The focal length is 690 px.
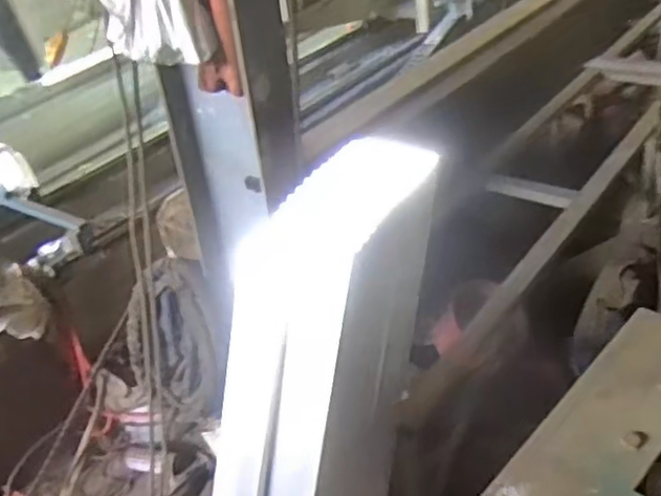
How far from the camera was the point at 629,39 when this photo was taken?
2448 millimetres

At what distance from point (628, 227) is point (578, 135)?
349 mm

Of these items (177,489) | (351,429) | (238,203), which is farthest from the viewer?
(177,489)

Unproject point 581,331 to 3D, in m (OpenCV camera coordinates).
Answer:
(0.597, 0.199, 1.661)

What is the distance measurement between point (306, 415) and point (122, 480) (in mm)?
1106

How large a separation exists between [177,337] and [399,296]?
758mm

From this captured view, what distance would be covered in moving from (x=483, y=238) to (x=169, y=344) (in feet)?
2.707

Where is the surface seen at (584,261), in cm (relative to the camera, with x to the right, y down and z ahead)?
(78.0, 4.2, 215.1)

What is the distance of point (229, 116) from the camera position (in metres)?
1.302

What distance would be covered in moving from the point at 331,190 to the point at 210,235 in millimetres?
535

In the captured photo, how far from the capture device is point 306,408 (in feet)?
3.080

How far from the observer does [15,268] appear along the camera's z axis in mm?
1826

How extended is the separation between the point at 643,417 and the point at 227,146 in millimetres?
855

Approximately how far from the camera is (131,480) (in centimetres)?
182.4

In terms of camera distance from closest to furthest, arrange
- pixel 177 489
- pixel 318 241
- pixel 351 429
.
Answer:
pixel 318 241
pixel 351 429
pixel 177 489

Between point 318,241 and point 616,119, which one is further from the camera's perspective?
point 616,119

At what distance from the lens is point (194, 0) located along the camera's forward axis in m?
1.089

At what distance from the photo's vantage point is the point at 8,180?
1910 mm

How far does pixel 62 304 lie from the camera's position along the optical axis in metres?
1.844

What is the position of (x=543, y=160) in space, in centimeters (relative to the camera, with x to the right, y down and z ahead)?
(67.8, -27.8, 222.2)

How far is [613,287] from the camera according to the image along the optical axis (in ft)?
5.580

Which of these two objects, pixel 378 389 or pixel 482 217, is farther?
pixel 482 217

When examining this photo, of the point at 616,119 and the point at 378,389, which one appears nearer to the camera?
the point at 378,389
